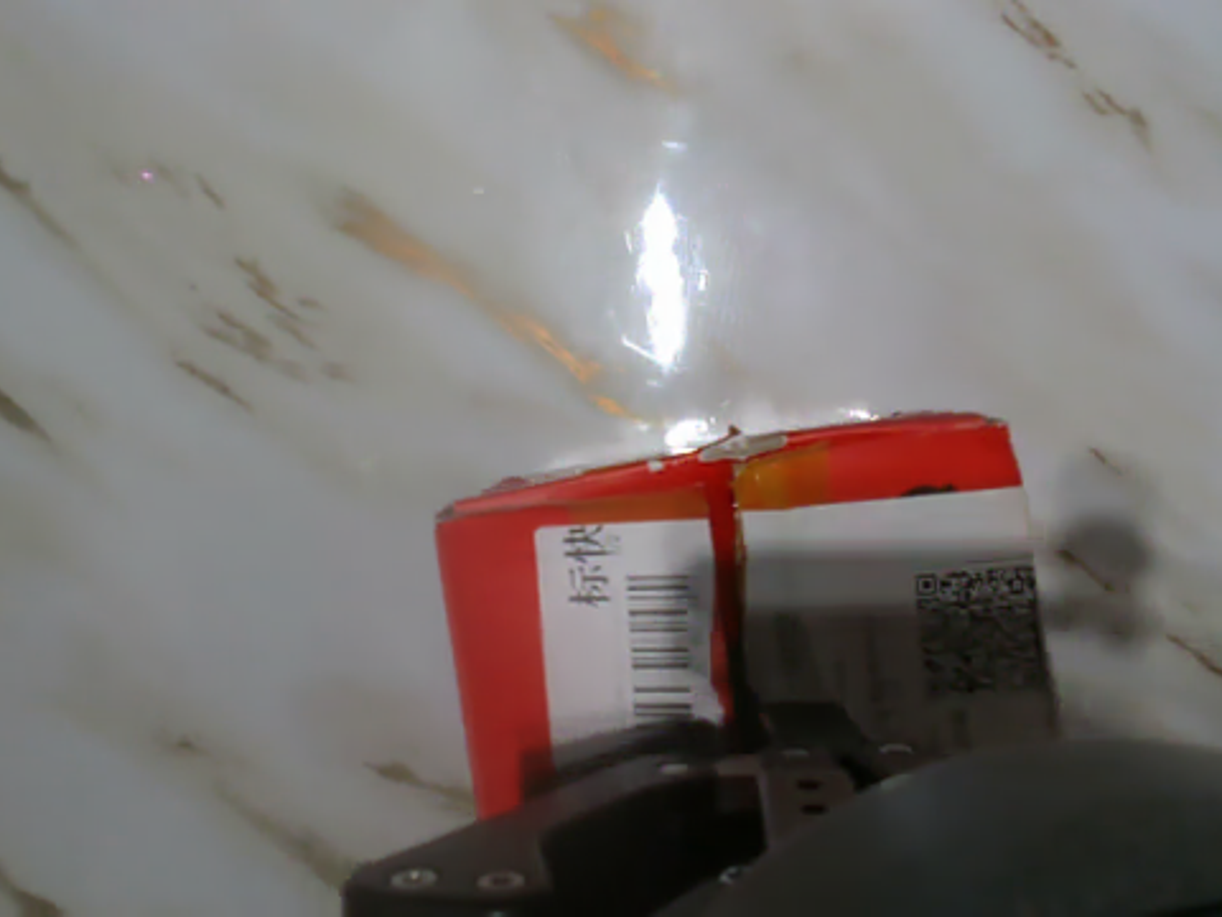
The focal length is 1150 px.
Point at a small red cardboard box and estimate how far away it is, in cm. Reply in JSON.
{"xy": [591, 559], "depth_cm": 23.9}
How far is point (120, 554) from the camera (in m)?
0.395
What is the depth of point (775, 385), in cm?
37.9
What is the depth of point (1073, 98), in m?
0.368
